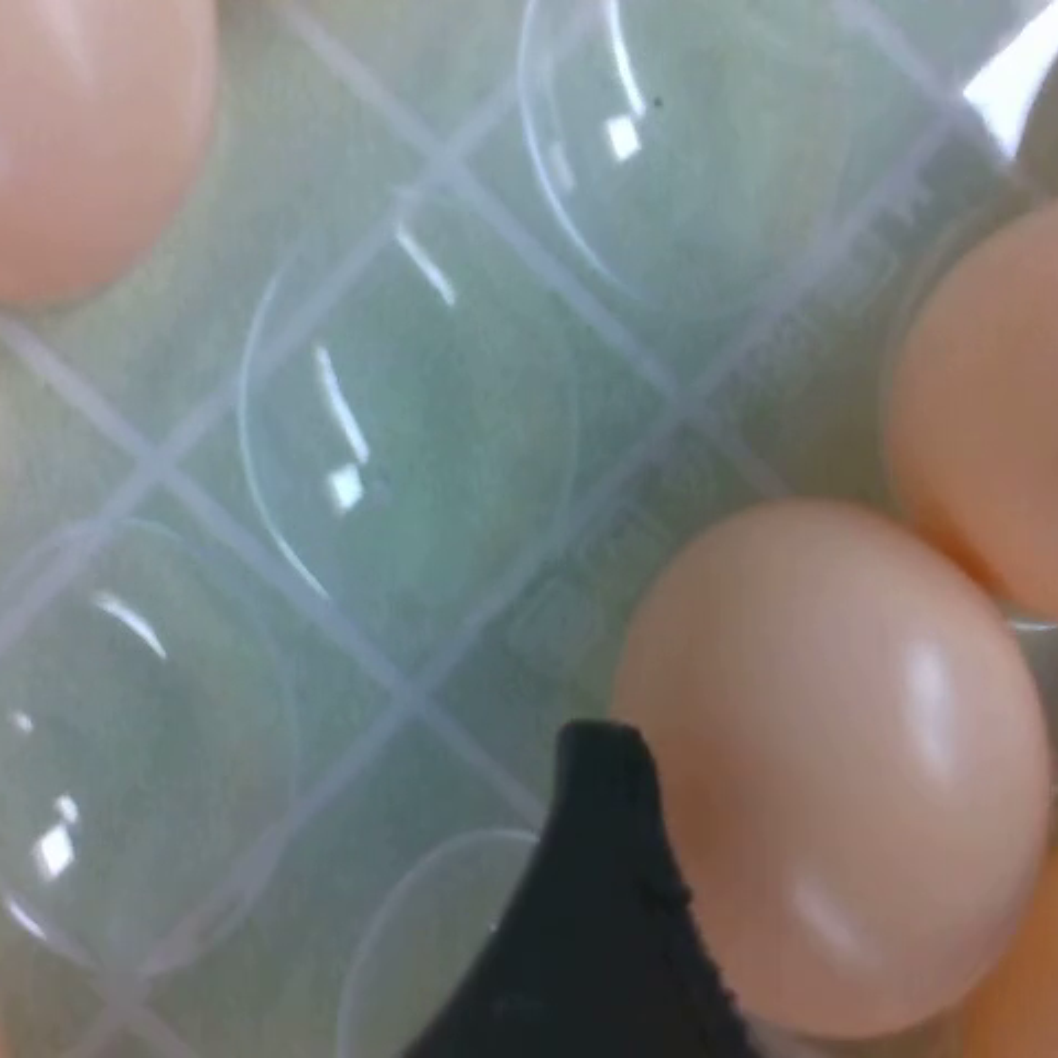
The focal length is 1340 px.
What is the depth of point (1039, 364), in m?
0.128
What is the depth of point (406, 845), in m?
0.159
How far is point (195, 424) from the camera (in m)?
0.154
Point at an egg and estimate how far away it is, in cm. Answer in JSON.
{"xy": [845, 761], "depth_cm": 12.3}
